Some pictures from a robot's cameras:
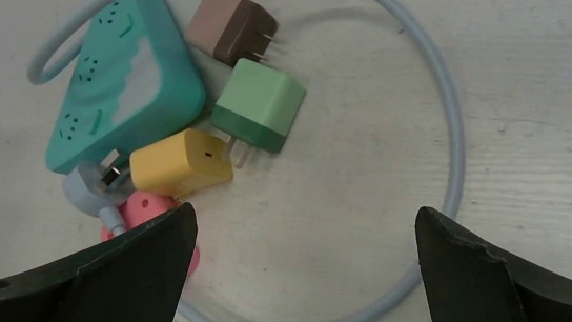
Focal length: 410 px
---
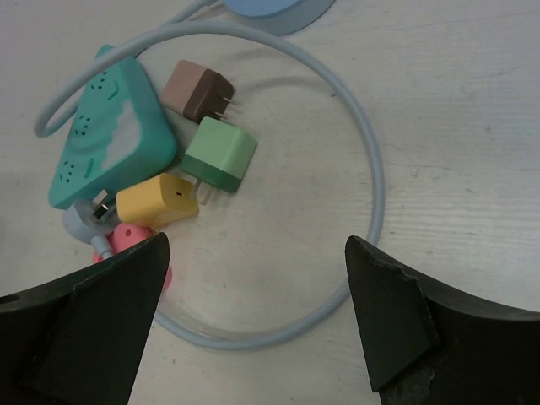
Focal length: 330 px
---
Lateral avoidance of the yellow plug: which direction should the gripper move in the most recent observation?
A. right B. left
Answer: A.
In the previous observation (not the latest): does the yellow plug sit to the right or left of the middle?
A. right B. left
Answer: B.
